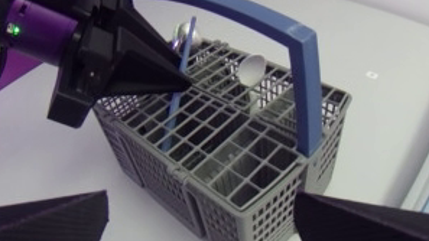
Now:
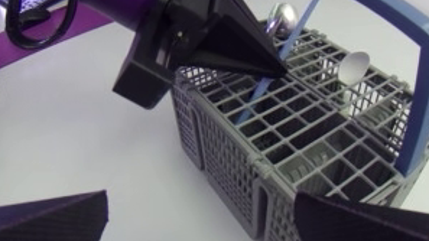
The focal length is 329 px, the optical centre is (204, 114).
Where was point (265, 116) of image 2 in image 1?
[177, 130]
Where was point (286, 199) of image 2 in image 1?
[208, 198]
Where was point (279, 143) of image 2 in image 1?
[192, 151]
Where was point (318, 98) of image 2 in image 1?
[222, 104]
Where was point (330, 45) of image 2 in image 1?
[232, 52]
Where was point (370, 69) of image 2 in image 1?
[269, 67]
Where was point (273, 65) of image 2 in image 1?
[179, 81]
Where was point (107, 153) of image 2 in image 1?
[60, 187]
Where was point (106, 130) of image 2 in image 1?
[55, 166]
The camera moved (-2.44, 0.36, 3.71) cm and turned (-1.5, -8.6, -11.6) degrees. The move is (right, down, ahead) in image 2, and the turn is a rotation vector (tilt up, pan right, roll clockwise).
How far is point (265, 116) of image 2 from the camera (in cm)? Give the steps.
Same point in image 1: (177, 130)
Lens distortion: small
Corrected for the turn = (177, 130) rotated by (1.5, 8.6, 11.6) degrees = (224, 121)
Disparity in x = 224 − 265 = -41 px
Pixels from centre = 224 − 204 = 20 px
Depth = (focal length × move right − pixels from centre × move ahead) / disparity = (329 × (-2.44) − 20 × 3.71) / (-41) = (-802.76 − 74.2) / (-41) = -876.96 / (-41) = 21.4 cm
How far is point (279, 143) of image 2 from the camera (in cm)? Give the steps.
Same point in image 1: (192, 151)
Lens distortion: small
Corrected for the turn = (192, 151) rotated by (1.5, 8.6, 11.6) degrees = (235, 144)
Disparity in x = 235 − 279 = -44 px
Pixels from centre = 235 − 204 = 31 px
Depth = (focal length × move right − pixels from centre × move ahead) / disparity = (329 × (-2.44) − 31 × 3.71) / (-44) = (-802.76 − 115.01) / (-44) = -917.77 / (-44) = 20.9 cm
